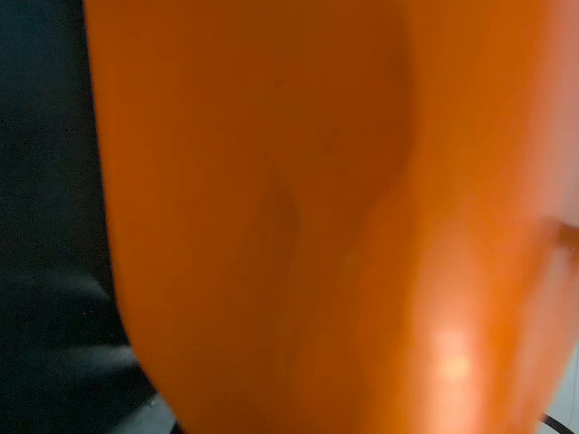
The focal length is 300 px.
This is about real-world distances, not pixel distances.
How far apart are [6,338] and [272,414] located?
6.0 cm

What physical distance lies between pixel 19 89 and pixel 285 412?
0.078 metres

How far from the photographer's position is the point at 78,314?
0.069 meters

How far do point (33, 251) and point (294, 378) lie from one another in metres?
0.061

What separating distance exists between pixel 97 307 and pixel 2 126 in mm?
44

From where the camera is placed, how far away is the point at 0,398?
60 mm

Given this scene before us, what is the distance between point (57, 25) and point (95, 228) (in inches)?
1.68

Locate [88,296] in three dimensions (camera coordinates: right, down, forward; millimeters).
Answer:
(-51, 19, 69)

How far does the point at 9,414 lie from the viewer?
2.41 inches

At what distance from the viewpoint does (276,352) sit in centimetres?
5.2

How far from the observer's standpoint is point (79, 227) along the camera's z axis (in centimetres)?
6.6

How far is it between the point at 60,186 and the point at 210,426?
5.8cm

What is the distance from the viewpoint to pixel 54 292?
0.064 metres

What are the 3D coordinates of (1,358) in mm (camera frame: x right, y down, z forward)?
(-64, 30, 59)

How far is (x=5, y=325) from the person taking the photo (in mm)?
58

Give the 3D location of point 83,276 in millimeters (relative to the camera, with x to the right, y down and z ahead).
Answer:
(-51, 14, 68)

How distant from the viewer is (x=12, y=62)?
0.052 metres

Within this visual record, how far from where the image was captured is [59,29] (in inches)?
2.21
